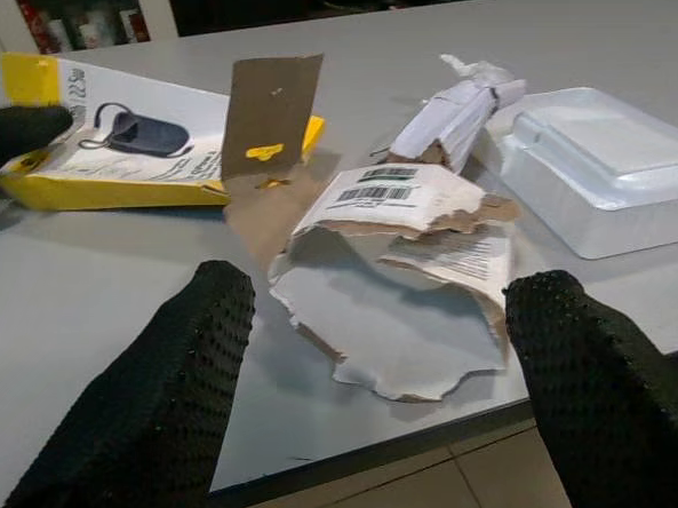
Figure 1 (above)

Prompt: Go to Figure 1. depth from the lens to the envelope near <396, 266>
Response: approx. 6.8 inches

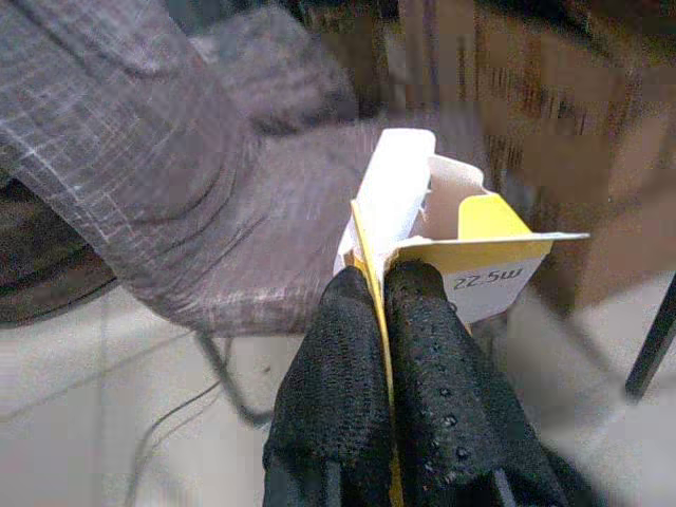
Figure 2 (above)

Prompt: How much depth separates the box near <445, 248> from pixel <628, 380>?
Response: approx. 23.4 inches

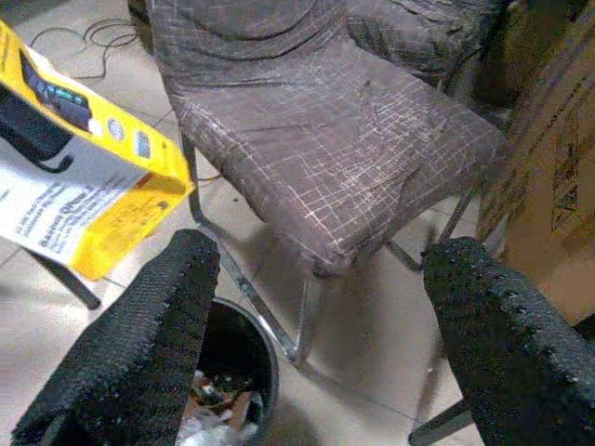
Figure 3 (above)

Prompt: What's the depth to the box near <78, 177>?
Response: approx. 8.7 inches

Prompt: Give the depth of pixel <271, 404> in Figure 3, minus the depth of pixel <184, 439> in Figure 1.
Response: 15.8 inches

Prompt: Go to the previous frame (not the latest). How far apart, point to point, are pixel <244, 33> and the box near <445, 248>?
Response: approx. 47.7 inches

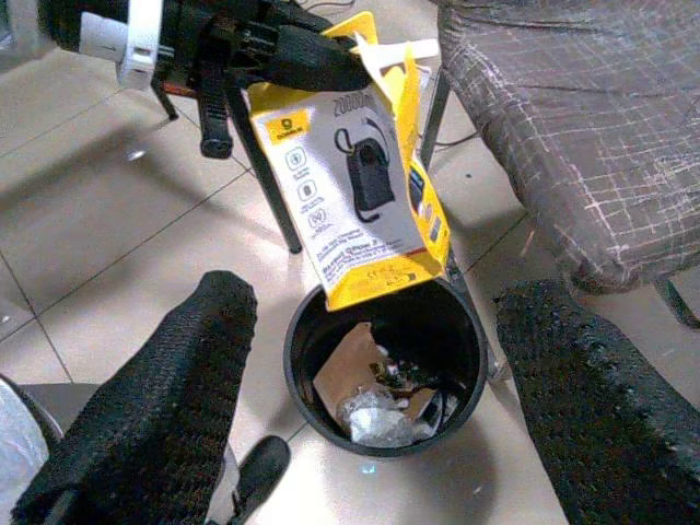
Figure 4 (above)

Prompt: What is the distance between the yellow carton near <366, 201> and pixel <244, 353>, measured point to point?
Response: approx. 7.8 inches

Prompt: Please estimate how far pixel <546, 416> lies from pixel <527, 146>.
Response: approx. 17.1 inches

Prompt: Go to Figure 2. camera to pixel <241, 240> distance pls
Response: approx. 23.3 inches

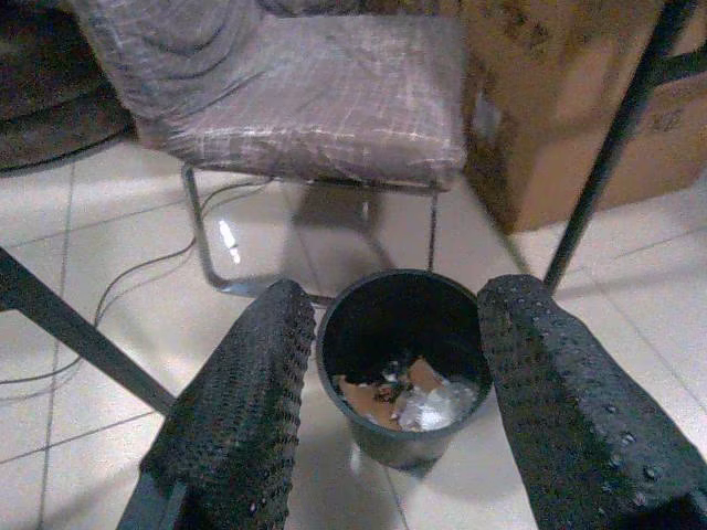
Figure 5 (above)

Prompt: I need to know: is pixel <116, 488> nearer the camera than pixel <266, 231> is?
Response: yes

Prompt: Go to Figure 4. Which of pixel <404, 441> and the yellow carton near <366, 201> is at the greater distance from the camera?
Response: pixel <404, 441>

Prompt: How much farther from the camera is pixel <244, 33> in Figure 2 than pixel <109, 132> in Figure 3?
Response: 35.8 inches

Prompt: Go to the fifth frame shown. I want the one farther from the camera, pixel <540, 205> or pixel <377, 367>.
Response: pixel <540, 205>

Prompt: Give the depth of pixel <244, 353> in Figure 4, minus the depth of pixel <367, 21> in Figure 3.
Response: -26.9 inches

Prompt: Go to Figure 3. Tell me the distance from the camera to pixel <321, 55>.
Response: approx. 27.2 inches

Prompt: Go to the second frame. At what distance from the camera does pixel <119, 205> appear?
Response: approx. 18.7 inches

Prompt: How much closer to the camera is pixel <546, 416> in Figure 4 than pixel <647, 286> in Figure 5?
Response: 32.1 inches

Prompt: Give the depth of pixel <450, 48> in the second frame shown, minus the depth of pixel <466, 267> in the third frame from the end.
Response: 29.8 inches

